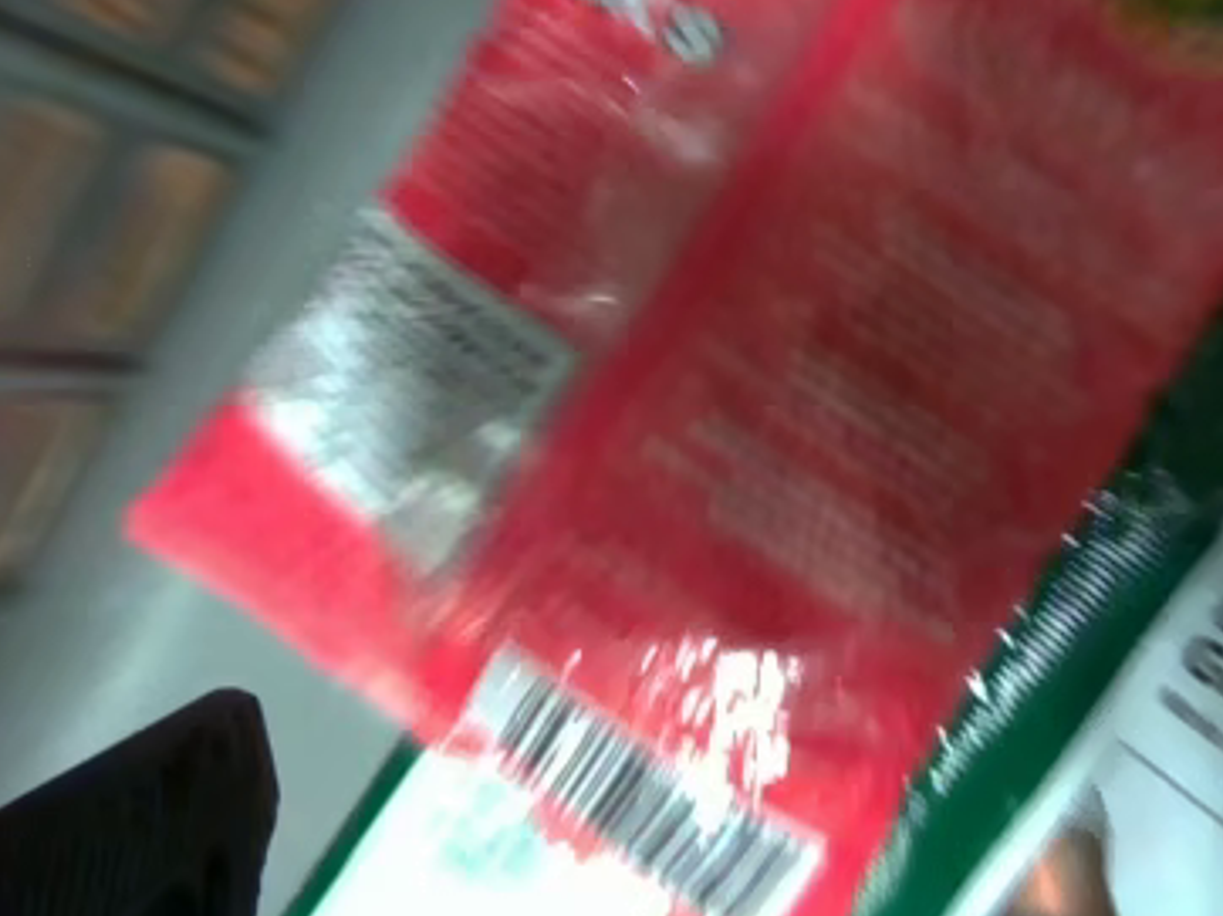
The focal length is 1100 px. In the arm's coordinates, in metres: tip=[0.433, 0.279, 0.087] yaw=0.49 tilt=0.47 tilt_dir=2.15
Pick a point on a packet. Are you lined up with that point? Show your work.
Packet: at (1136, 38)
Going straight down, the gripper lands at: (748, 668)
Gap right in the image: about 0.044 m
Gap up in the image: about 0.073 m
Image right, in the arm's axes = (cos(yaw), sin(yaw)) = (cos(0.49), sin(0.49)) = (0.882, 0.471)
Image up, in the arm's axes = (-sin(yaw), cos(yaw)) = (-0.471, 0.882)
Move = gap right * image right + gap up * image up = 0.044 * (0.882, 0.471) + 0.073 * (-0.471, 0.882) = (0.004, 0.085) m
New position = tip + move = (0.433, 0.279) + (0.004, 0.085) = (0.437, 0.364) m
Length of the move = sqrt(0.004^2 + 0.085^2) = 0.085 m
Lined up (within 0.02 m)? 0.085 >= 0.02, so no
